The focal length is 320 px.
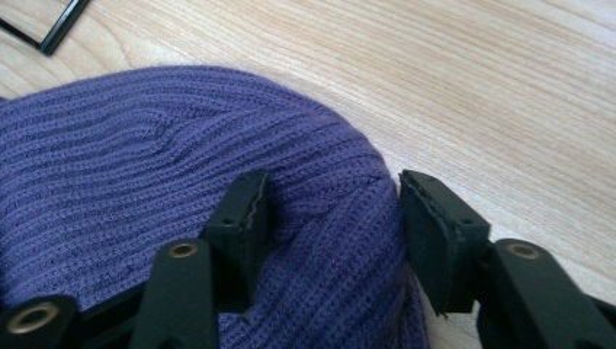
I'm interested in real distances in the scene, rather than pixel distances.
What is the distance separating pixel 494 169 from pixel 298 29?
0.10m

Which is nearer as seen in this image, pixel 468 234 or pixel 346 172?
pixel 468 234

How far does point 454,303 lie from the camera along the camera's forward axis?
69 millimetres

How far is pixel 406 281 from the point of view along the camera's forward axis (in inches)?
3.44

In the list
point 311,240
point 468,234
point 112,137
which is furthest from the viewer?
point 112,137

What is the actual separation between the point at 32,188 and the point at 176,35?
86 mm

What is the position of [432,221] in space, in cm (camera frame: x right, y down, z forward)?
(2.9, 1.1, 7.3)

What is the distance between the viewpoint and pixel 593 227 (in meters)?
0.10

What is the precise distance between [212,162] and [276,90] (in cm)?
3.2

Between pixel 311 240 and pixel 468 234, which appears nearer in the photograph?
pixel 468 234

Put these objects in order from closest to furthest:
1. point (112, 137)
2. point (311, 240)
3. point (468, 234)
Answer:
1. point (468, 234)
2. point (311, 240)
3. point (112, 137)

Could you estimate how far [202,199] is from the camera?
9.6 centimetres

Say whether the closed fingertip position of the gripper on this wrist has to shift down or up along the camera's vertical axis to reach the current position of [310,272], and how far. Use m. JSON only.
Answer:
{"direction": "down", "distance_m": 0.020}

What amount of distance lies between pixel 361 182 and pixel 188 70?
76 mm

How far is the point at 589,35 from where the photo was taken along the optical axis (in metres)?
0.12

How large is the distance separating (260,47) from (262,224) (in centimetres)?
8.7

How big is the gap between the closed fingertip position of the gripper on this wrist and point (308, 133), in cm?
2.7

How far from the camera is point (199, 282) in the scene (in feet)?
0.18

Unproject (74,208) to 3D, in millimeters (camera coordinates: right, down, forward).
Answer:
(-73, 11, 98)

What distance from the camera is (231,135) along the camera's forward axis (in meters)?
0.10

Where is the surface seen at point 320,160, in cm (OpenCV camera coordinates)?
(0.4, -0.4, 9.3)

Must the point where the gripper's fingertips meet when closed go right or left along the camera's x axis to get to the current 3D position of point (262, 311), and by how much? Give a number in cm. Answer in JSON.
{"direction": "left", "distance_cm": 2.1}

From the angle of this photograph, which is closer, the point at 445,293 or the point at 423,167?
the point at 445,293

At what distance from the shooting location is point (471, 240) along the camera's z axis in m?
0.07

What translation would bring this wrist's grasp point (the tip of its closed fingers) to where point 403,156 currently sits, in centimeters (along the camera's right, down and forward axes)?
(2.7, -1.3, 0.6)

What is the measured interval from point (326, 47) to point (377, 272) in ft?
0.31

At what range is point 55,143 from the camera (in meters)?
0.11
